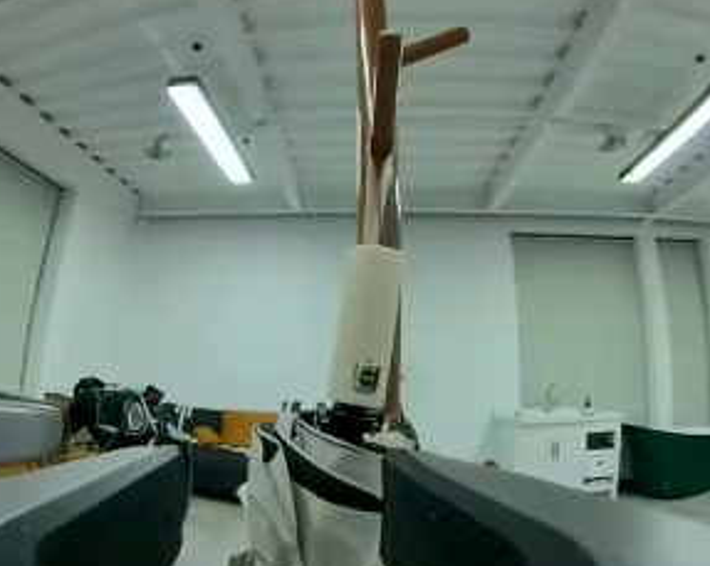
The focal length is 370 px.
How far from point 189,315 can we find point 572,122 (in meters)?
3.689

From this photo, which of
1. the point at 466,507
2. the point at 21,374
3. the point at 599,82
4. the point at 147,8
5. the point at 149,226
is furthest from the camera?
the point at 149,226

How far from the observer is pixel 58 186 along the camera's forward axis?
271.4 cm

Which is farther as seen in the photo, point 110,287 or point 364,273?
point 110,287

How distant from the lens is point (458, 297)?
3464 mm

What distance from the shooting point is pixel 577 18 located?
5.320 feet

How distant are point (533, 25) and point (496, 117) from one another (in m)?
0.813

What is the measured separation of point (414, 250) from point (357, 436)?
136.62 inches

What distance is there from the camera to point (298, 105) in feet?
7.745

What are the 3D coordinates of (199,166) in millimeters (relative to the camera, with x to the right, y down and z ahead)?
(-1411, -1084, 3136)

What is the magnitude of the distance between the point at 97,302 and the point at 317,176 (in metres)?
2.505

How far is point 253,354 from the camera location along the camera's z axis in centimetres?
338.2

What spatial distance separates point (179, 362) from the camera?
132.43 inches

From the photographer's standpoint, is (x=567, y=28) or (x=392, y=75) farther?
(x=567, y=28)

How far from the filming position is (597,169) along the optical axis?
3056mm

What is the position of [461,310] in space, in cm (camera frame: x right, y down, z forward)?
(97.3, 24.8, 343.7)

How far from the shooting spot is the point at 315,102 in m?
2.347

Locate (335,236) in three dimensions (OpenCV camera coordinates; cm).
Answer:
(-18.8, -46.3, 365.6)

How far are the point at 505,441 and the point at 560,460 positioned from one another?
0.450 meters

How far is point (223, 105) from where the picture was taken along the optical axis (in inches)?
91.12

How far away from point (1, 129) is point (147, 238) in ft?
6.542

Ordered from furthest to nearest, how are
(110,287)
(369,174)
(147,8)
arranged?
(110,287)
(147,8)
(369,174)

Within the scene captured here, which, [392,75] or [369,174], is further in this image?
[369,174]
